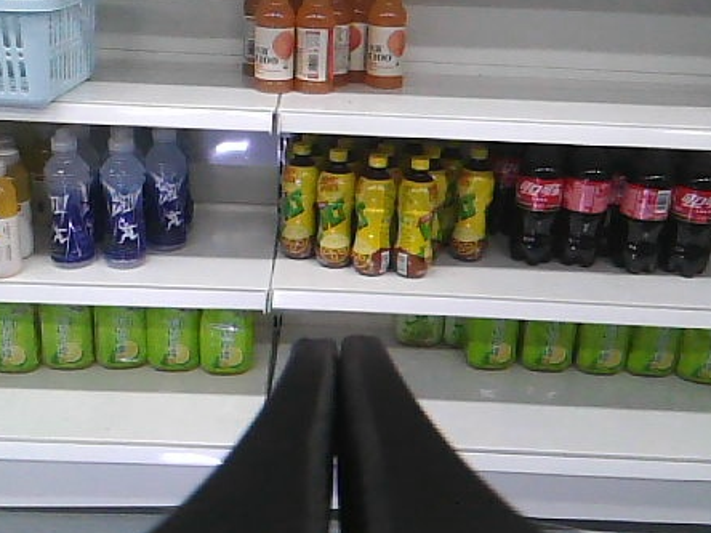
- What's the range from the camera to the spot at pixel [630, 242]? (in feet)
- around 4.5 ft
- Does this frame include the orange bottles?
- yes
